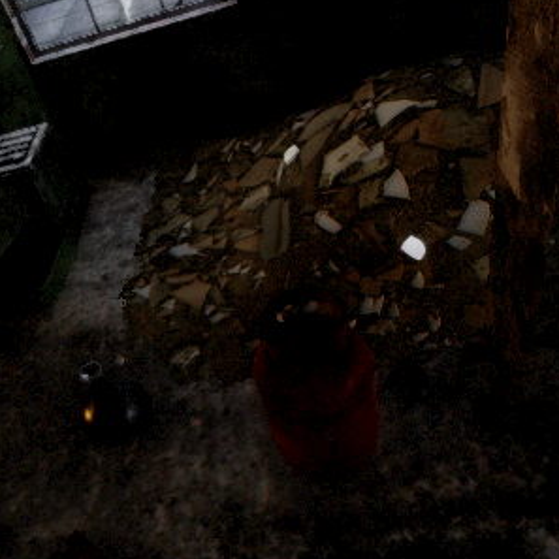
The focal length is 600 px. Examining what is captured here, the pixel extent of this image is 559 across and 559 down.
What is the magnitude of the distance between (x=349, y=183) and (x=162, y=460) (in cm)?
196

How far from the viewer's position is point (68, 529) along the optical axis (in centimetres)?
279

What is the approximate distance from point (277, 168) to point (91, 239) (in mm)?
1544

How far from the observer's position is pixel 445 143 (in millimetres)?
3624

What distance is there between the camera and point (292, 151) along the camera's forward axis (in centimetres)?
430

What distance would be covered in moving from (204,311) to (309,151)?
4.34ft

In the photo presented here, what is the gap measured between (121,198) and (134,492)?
2.77 m

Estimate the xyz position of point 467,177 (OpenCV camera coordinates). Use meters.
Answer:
(0.98, -0.54, 3.56)

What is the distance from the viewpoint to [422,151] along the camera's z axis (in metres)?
3.63

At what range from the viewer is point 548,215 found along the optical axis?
210 centimetres

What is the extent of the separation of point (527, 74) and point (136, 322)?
8.41ft

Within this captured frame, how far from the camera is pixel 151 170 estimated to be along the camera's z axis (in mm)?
5192

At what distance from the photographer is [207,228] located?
171 inches

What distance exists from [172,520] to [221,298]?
1458mm

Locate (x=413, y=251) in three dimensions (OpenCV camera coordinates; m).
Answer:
(0.70, -0.14, 3.53)

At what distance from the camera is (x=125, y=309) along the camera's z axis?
3905mm

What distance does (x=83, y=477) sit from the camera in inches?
118

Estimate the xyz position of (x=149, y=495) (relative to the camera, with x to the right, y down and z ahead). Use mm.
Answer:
(-654, 1081, 2867)
